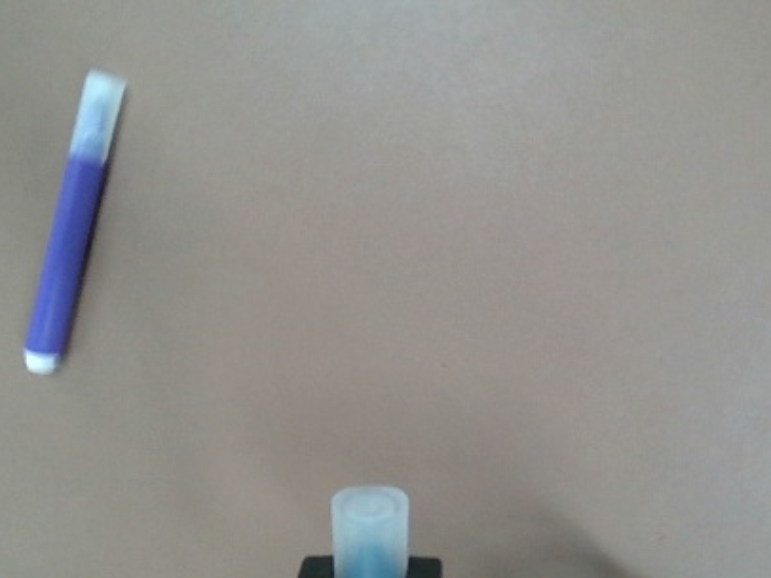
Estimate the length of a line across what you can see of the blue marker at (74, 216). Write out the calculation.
Physical span ≈ 13.5 cm
Endpoints: (39, 374), (107, 75)
Span in the image = √((107 − 39)² + (374 − 75)²) = 307 px
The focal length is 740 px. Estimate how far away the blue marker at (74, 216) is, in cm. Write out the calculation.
Distance from the camera = focal length × physical span / span in the image = 740 × 13.5 / 307 = 32.5 cm
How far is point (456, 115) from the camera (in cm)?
31.5
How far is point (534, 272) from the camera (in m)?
0.324
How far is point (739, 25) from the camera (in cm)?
30.5
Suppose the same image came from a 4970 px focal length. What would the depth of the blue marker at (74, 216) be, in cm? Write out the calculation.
Distance from the camera = focal length × physical span / span in the image = 4970 × 13.5 / 307 = 218.6 cm
